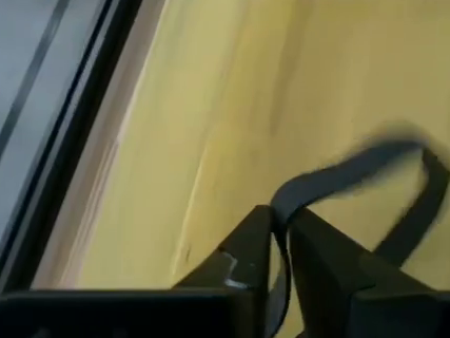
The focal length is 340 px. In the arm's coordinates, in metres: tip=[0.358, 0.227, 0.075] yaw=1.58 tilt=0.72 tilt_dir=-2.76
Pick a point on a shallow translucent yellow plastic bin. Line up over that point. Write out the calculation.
Shallow translucent yellow plastic bin: at (295, 58)
Spot straight below the gripper: (321, 243)
Offset right in the image ≈ -0.008 m
Offset up in the image ≈ 0.115 m
Image right, in the arm's axes = (cos(yaw), sin(yaw)) = (cos(1.58), sin(1.58)) = (-0.009, 1.000)
Image up, in the arm's axes = (-sin(yaw), cos(yaw)) = (-1.000, -0.009)
Move = offset right × image right + offset up × image up = -0.008 × (-0.009, 1.000) + 0.115 × (-1.000, -0.009) = (-0.115, -0.009) m
Goal = tip + move = (0.358, 0.227) + (-0.115, -0.009) = (0.243, 0.218) m
Length of the move = √((-0.115)² + (-0.009)²) = 0.115 m
Lined up before moving (within 0.02 m)? 0.115 ≥ 0.02, so no
